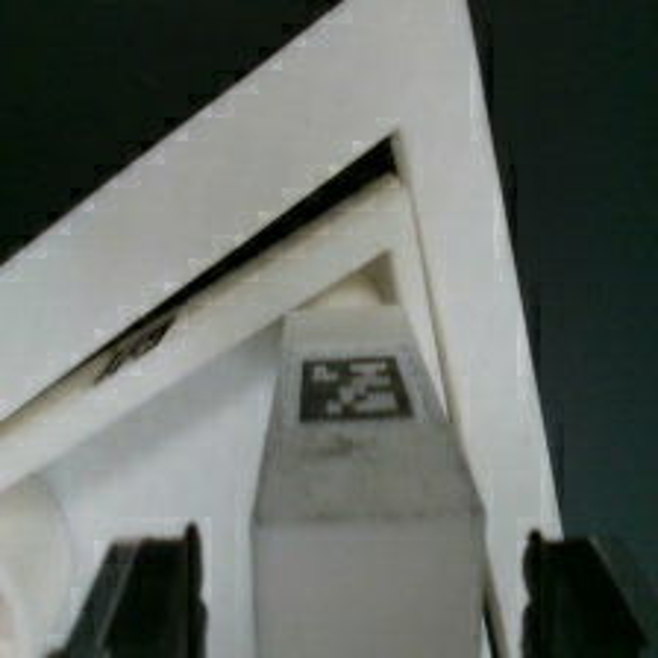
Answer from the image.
Query: How far from the camera would you say the spot at pixel (201,259) is? Measure in centimeters.
Result: 11.7 cm
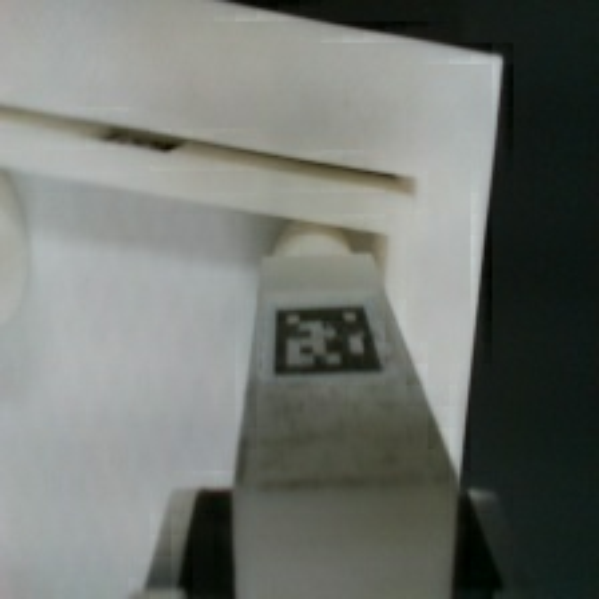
Query: How far from the camera would you say the spot at pixel (455,110) is? Measure in centimeters.
Result: 11.3 cm
